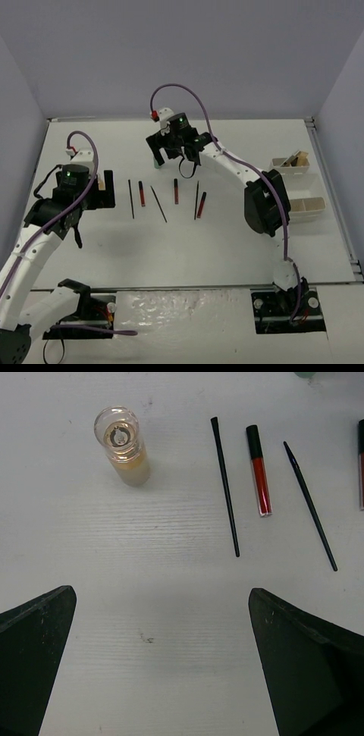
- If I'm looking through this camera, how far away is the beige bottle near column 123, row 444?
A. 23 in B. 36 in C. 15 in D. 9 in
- D. 9 in
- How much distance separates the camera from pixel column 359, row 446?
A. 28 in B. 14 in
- B. 14 in
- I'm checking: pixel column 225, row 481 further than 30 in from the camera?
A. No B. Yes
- A. No
